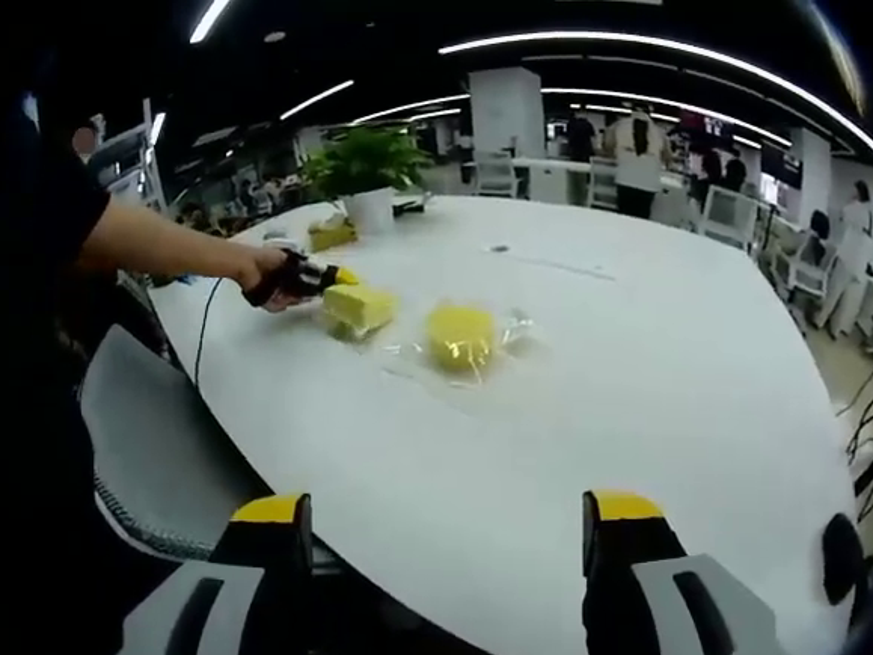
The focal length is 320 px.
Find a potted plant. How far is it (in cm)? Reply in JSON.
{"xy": [368, 162], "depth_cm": 72.6}
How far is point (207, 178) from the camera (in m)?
3.696
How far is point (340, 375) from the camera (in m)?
0.366
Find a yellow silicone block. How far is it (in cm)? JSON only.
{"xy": [462, 332], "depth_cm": 34.5}
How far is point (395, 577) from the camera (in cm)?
18.2
